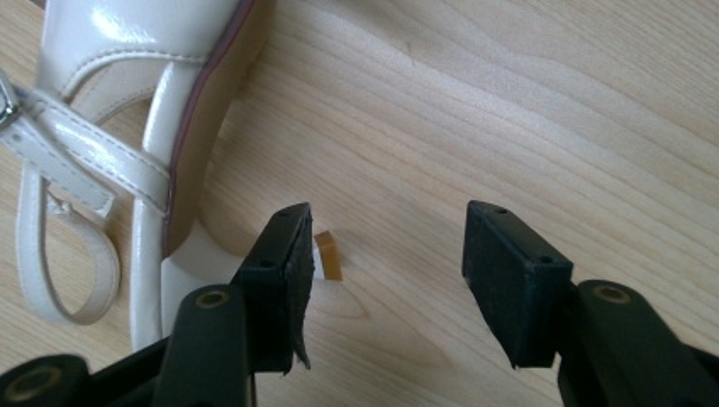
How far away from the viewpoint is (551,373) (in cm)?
15.0

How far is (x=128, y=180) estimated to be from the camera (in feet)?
0.294

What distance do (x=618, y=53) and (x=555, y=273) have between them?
126mm

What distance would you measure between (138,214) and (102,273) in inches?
2.89

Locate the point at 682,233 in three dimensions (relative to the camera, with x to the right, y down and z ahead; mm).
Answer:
(131, 12, 149)

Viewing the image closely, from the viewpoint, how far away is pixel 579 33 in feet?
0.482

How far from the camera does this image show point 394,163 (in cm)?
14.9

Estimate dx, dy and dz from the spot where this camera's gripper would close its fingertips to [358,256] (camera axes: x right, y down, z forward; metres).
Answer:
(-0.009, 0.015, 0.037)

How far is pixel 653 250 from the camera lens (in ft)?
0.488

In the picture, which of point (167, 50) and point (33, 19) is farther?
point (33, 19)

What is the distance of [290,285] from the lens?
0.075 meters

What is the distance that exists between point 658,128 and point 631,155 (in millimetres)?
15

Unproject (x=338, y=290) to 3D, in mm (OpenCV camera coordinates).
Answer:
(-8, 36, 150)

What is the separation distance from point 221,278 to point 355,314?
0.185 feet

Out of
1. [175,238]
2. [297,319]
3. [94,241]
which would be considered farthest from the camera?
[94,241]

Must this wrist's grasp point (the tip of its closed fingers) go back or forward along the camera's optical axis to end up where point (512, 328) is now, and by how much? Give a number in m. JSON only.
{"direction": "back", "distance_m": 0.036}

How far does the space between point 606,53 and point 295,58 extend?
125mm

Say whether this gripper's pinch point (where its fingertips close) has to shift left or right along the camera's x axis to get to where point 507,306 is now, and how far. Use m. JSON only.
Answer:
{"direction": "right", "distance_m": 0.023}

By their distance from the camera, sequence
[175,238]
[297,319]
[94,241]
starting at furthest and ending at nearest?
[94,241]
[175,238]
[297,319]

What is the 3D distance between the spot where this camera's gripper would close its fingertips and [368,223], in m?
0.037

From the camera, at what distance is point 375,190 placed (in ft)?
0.488

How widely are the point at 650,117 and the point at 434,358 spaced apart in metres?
0.131

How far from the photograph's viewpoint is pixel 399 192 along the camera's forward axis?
149 mm

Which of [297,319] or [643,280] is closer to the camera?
[297,319]

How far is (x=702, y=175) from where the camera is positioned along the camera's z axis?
0.148 meters

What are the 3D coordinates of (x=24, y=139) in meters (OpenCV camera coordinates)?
(-0.074, -0.014, 0.081)

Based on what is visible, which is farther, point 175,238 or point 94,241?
point 94,241
